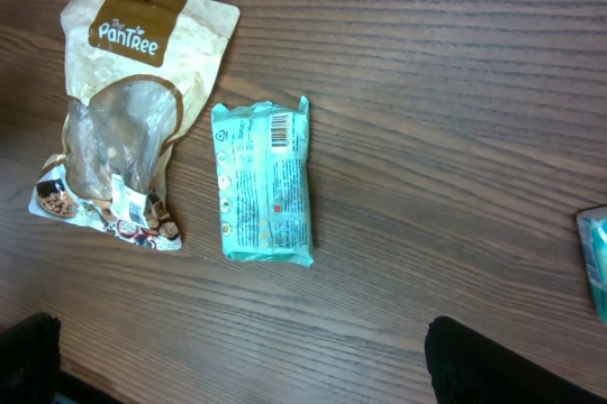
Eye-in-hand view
The green wipes packet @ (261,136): which way does the brown pouch have to move to get there, right or left?
A) right
B) left
A
Does shifting the gripper rightward move it away from the barcode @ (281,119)?
A) Yes
B) No
B
To be placed on the brown pouch, does the barcode have to go down or up in the frame?
A) down
B) up
B
relative to the green wipes packet, is the brown pouch down or up in the photo
A) down
B) up
B
